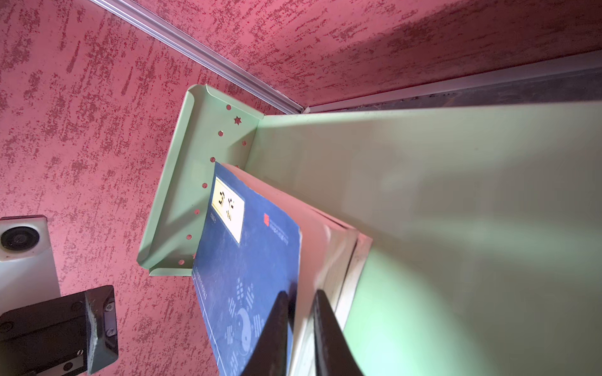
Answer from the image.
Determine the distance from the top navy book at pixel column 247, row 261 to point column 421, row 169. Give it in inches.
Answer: Approximately 4.5 in
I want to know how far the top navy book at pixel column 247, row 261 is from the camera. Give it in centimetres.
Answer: Approximately 14.1 cm
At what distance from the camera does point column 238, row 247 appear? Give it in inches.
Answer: Approximately 6.2 in
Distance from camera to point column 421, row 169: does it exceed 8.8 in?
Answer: Nope
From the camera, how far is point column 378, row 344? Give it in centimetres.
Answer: Approximately 10.9 cm
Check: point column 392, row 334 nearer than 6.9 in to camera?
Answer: Yep
